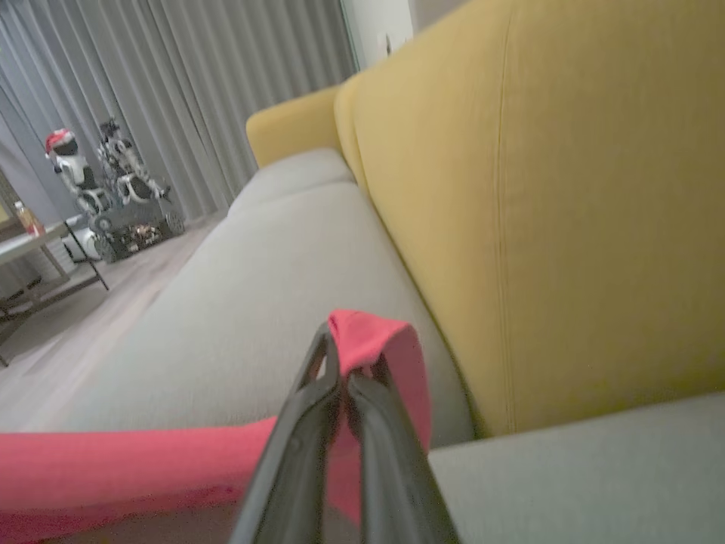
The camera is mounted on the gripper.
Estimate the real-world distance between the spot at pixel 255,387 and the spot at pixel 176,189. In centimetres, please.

343cm

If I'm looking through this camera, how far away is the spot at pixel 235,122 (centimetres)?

324cm

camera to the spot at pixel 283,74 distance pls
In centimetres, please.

316cm

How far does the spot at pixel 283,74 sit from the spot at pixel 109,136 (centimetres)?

146cm

